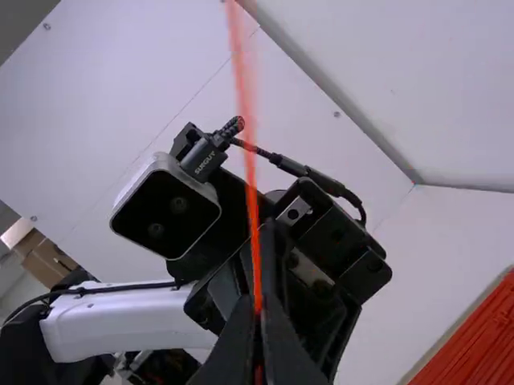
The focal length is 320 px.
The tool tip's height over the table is 37.8cm.
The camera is 41.3cm above the table.
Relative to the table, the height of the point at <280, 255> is 37.1cm.
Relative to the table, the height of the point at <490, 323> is 0.0cm.
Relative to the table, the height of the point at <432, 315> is 0.0cm.
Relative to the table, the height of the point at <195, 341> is 33.4cm.
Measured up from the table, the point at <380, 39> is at 37.8cm.
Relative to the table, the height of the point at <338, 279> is 33.6cm.
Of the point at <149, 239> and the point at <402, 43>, the point at <402, 43> is lower.
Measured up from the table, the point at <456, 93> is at 22.1cm.
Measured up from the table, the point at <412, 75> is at 28.7cm.
